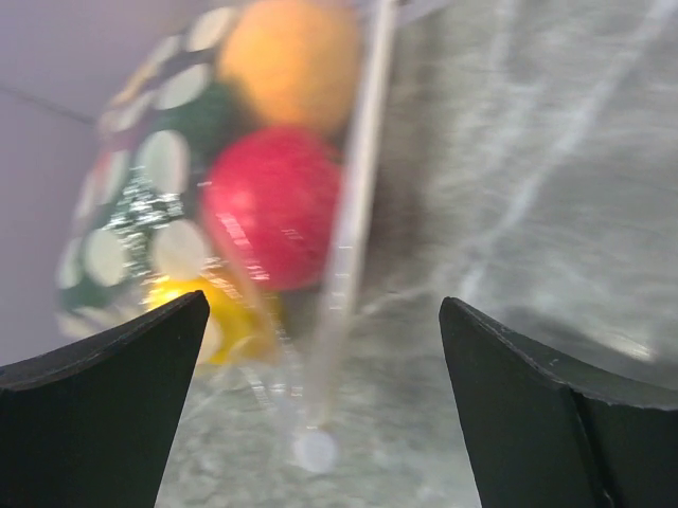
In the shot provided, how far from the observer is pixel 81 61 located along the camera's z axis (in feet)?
1.125

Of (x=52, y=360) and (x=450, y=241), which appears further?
(x=450, y=241)

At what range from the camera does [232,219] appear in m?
0.182

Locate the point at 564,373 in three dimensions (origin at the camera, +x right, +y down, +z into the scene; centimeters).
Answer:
(4.6, 2.4, 8.4)

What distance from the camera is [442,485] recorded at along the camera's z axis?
0.178 metres

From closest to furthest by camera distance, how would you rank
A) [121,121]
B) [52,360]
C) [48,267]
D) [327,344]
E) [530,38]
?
[52,360], [327,344], [530,38], [121,121], [48,267]

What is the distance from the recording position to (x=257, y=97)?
20.6 cm

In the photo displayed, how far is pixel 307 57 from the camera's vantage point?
206mm

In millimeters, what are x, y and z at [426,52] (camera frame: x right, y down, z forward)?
(49, -112, 226)

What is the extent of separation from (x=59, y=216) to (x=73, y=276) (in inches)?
8.26

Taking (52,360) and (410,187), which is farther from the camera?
(410,187)

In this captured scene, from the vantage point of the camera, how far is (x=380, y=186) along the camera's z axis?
0.750ft

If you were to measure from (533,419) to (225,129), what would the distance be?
0.577 ft

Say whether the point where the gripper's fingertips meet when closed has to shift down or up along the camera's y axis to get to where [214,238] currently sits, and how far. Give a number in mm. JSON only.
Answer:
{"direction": "up", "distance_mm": 26}

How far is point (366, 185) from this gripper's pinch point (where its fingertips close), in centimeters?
6.2

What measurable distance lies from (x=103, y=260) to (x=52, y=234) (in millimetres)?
229

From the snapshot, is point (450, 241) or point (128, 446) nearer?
point (128, 446)

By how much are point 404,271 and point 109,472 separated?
0.497 feet

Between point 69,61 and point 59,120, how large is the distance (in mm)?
77

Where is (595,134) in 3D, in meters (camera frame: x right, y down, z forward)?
(0.104, -0.049, 0.165)

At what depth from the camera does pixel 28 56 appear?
1.104 feet

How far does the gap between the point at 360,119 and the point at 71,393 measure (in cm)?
15.5

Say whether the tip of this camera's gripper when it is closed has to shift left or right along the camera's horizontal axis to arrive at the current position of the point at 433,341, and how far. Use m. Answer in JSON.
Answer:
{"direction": "right", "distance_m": 0.051}

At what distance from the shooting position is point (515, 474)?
0.279ft

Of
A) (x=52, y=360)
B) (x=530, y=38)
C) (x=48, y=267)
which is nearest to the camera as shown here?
(x=52, y=360)

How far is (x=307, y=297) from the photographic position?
0.248 meters

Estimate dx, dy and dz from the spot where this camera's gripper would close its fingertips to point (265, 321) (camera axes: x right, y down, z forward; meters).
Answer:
(-0.031, 0.015, 0.061)
